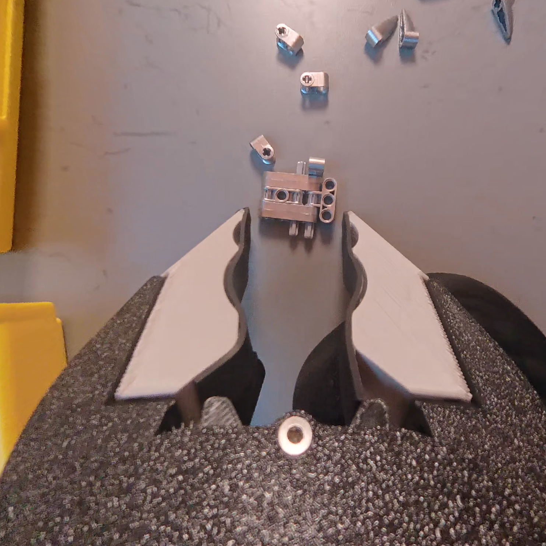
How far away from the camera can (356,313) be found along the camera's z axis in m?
0.081

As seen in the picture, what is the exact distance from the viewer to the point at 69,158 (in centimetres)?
17.1

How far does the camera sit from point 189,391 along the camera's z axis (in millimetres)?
67

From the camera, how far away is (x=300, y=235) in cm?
15.8

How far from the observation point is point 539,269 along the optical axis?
14.3 centimetres

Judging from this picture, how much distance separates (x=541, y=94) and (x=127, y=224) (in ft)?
0.775

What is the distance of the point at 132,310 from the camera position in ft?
0.285

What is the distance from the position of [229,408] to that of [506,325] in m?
0.131

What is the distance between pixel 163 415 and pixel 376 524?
0.136 feet

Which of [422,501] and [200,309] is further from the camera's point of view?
[200,309]

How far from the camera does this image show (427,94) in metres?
0.148

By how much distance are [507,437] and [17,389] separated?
0.154m

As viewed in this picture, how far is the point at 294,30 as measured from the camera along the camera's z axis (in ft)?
0.485

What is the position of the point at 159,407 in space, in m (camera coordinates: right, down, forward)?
(-0.022, 0.027, 0.065)

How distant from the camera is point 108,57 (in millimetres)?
168

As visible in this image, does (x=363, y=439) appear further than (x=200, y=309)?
No

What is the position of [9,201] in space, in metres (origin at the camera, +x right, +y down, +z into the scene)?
(-0.136, -0.038, 0.166)

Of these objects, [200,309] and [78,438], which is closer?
[78,438]

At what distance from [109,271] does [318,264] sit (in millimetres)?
113

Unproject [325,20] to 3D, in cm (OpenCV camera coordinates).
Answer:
(3.0, -14.3, 15.3)

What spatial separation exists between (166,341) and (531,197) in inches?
7.26
